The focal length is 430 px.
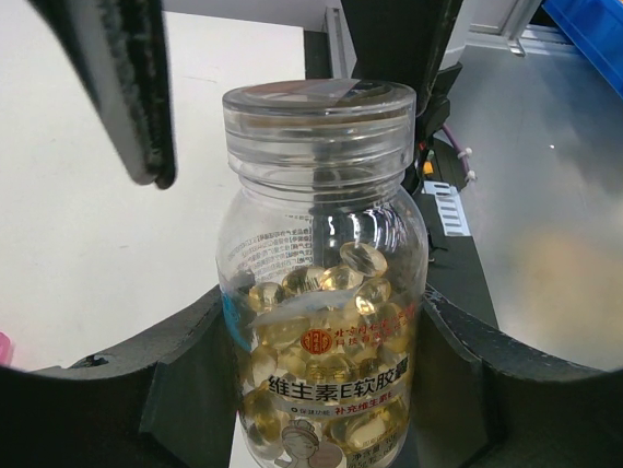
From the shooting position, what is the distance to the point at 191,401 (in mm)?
86

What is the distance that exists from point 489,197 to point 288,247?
1.413 feet

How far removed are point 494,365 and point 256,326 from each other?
50 mm

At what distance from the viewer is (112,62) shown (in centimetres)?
6.5

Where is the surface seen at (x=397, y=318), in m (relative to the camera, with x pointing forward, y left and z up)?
(0.095, -0.019, -0.019)

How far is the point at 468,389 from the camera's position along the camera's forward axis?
0.074 metres

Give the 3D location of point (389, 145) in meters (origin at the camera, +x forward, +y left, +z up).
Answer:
(0.083, -0.015, 0.017)

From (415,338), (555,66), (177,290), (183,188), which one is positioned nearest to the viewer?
(415,338)

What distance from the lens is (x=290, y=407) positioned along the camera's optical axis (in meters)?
0.102

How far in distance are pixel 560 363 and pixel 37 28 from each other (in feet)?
2.055

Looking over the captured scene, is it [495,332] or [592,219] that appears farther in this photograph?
[592,219]

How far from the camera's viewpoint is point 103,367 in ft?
0.226

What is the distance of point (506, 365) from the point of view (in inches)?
2.70

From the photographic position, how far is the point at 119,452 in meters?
0.062

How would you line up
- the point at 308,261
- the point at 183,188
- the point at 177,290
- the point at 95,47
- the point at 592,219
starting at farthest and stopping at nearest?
the point at 592,219
the point at 183,188
the point at 177,290
the point at 308,261
the point at 95,47

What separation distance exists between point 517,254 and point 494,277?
0.044m

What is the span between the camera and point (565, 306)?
0.400m

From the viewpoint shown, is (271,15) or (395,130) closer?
(395,130)

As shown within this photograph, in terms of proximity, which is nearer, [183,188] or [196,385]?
[196,385]

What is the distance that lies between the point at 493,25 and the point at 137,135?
738mm

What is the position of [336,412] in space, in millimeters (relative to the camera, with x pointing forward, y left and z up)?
(100, -6, -42)

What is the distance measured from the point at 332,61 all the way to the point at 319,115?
1.775 ft

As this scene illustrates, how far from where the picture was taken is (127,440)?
62mm
